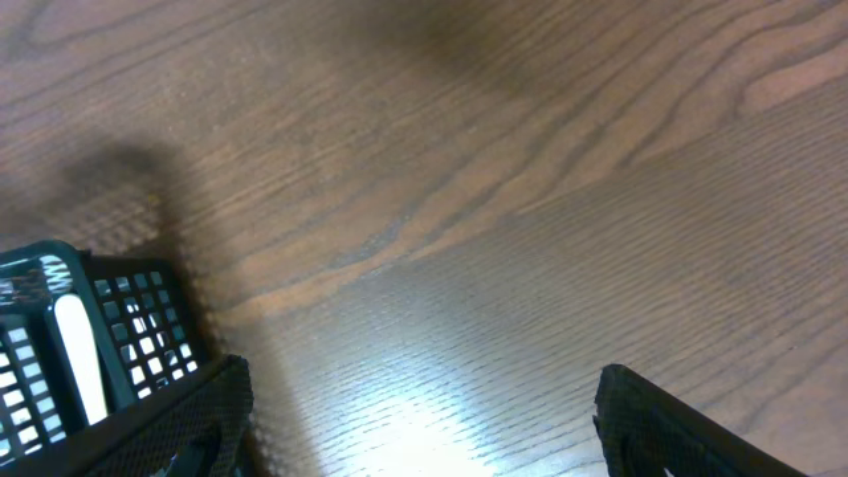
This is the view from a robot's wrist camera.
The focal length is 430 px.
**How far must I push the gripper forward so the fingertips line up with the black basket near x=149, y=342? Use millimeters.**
120 mm.

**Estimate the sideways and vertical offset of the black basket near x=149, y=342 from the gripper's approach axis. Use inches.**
6.0 in left, 3.2 in down.

